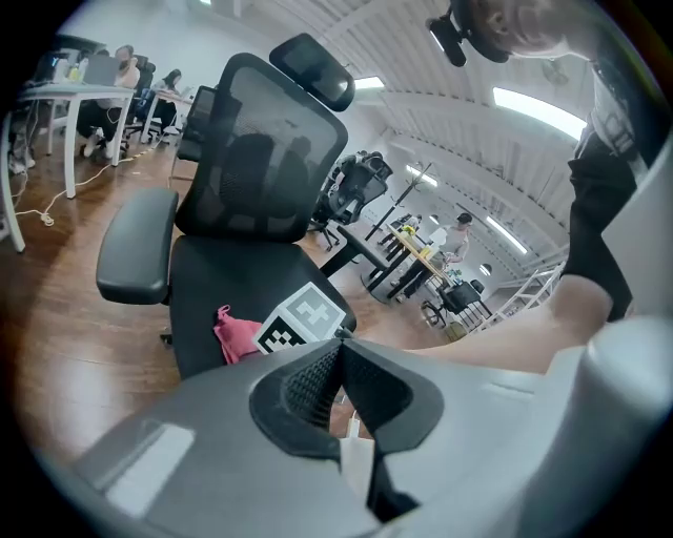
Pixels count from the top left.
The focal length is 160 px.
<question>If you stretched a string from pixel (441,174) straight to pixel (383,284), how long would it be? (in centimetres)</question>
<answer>358.5 centimetres</answer>
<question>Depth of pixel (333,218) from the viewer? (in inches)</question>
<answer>65.7 inches</answer>
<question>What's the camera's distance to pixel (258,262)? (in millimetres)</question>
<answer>447 millimetres</answer>
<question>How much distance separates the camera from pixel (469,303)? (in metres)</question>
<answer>2.163 metres</answer>
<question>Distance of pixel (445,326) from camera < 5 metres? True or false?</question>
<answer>True</answer>
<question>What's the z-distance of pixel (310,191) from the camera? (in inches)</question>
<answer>20.2 inches</answer>
